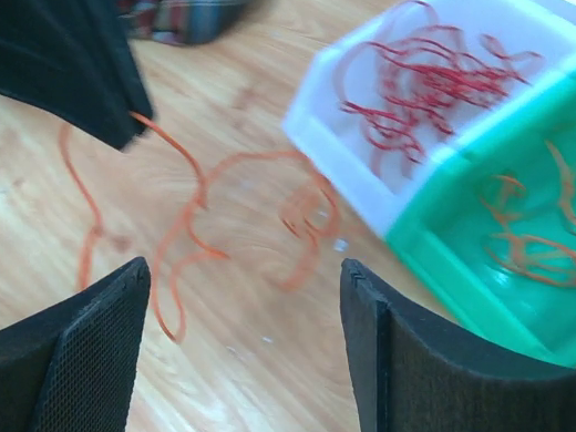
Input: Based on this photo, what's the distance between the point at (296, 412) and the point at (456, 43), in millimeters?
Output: 299
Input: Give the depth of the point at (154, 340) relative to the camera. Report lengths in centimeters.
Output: 33.6
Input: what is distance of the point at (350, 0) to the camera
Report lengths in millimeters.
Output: 468
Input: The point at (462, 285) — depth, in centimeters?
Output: 28.4
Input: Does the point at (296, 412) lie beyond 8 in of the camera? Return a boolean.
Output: True
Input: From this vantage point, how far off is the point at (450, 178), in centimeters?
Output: 27.8
